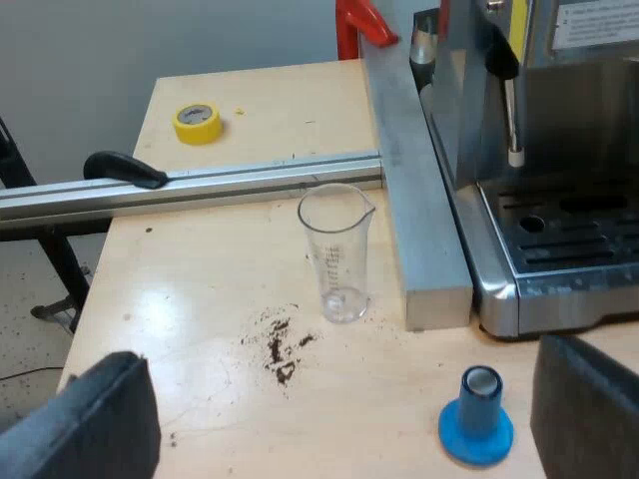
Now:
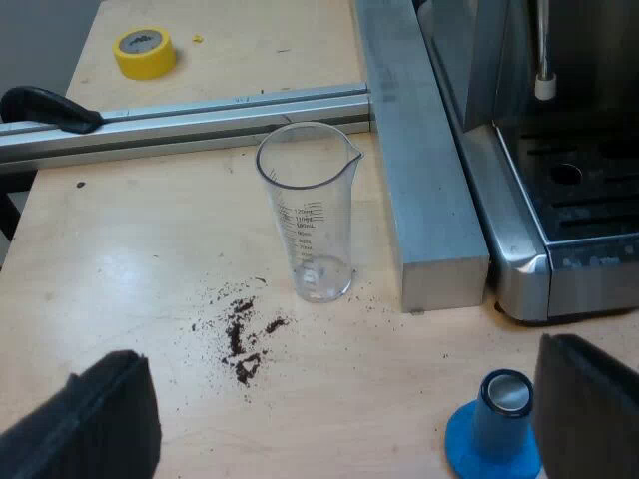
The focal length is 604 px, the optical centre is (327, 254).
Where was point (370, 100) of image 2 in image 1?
[382, 163]
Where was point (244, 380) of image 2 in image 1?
[282, 381]
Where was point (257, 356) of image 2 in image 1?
[292, 363]
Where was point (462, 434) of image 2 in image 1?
[451, 419]
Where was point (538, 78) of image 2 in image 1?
[510, 150]
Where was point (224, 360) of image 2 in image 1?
[266, 366]
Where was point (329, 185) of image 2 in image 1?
[351, 230]
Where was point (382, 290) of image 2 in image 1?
[391, 314]
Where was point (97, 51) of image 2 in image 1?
[156, 121]
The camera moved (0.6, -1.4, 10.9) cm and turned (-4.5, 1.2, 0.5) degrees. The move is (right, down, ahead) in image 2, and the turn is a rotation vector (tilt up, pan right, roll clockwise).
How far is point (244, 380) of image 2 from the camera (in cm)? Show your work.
Same point in image 1: (282, 381)
Lens distortion: small
Corrected for the turn = (282, 381) rotated by (4.5, -1.2, -0.5) degrees = (271, 333)
Shift in y = 333 - 380 = -47 px
Pixels from centre = 333 - 254 = 79 px
Depth = (focal length * move down - pixels from centre * move ahead) / shift = (604 * (-1.4) - 79 * 10.9) / (-47) = (-845.6 - 861.1) / (-47) = -1706.7 / (-47) = 36.3 cm
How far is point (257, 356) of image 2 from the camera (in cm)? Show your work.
Same point in image 1: (292, 363)
Lens distortion: small
Corrected for the turn = (292, 363) rotated by (4.5, -1.2, -0.5) degrees = (280, 315)
Shift in y = 315 - 356 = -41 px
Pixels from centre = 315 - 254 = 61 px
Depth = (focal length * move down - pixels from centre * move ahead) / shift = (604 * (-1.4) - 61 * 10.9) / (-41) = (-845.6 - 664.9) / (-41) = -1510.5 / (-41) = 36.8 cm
